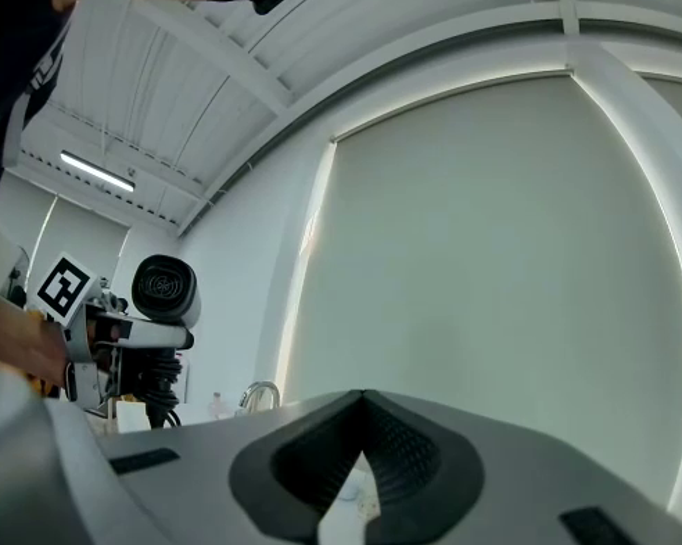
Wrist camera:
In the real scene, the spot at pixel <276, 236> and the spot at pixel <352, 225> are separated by 411 mm, point to point.
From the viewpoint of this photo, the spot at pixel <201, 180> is 2478 mm away.
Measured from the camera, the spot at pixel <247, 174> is 2027 mm away.
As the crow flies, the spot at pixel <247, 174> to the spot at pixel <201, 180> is 1026 mm.
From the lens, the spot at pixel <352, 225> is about 1017 mm away.
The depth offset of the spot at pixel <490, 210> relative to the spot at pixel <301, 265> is -491 mm.
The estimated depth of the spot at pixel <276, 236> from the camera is 1100 mm.
